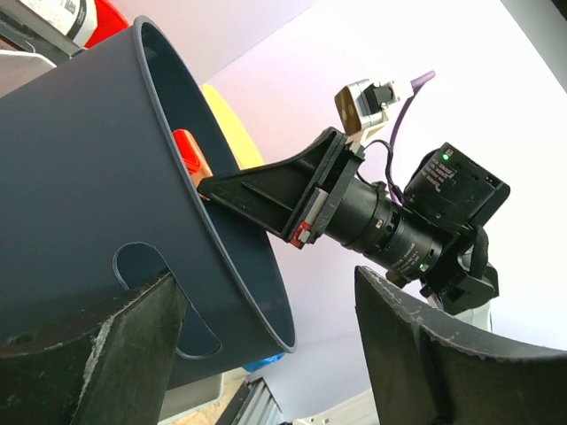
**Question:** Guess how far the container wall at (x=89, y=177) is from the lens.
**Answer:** 12 cm

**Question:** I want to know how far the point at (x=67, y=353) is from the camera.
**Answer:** 7 cm

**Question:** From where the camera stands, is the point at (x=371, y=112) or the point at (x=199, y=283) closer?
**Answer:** The point at (x=199, y=283)

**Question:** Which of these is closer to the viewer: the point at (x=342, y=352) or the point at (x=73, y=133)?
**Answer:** The point at (x=73, y=133)

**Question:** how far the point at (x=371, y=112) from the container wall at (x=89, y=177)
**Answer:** 23 cm

